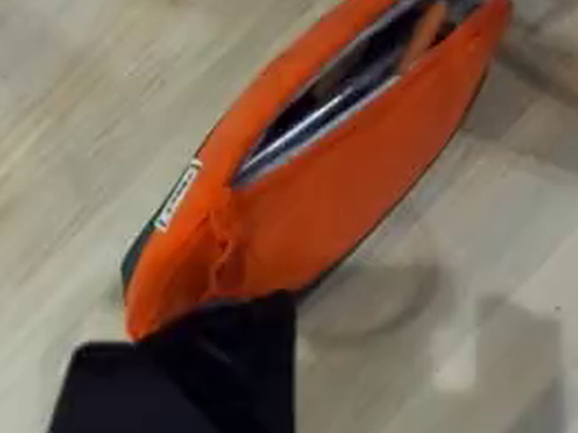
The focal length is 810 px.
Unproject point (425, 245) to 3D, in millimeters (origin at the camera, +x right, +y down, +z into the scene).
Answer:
(71, 15, 421)

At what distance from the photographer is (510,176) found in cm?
42.7

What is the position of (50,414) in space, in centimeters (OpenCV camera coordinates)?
(-12.1, 10.0, 40.7)

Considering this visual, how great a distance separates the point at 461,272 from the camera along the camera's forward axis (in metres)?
0.419

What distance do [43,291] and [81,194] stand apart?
54mm

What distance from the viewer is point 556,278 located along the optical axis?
419 millimetres

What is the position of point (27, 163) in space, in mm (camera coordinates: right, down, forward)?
(-136, -28, 426)

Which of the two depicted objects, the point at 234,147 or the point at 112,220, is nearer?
the point at 234,147

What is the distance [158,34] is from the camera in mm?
437

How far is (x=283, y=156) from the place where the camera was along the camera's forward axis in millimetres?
327

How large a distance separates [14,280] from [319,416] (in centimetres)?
17.1

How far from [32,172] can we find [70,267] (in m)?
0.054

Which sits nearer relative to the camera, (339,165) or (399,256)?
(339,165)

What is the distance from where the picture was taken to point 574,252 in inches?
16.59

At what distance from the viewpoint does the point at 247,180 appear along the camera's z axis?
0.326 metres

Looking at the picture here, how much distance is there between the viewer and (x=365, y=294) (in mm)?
417

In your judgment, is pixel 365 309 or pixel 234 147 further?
pixel 365 309

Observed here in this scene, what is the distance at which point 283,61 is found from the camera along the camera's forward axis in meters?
0.335

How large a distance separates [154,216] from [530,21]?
226 mm

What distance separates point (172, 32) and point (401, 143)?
15.3 centimetres

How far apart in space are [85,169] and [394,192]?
163mm
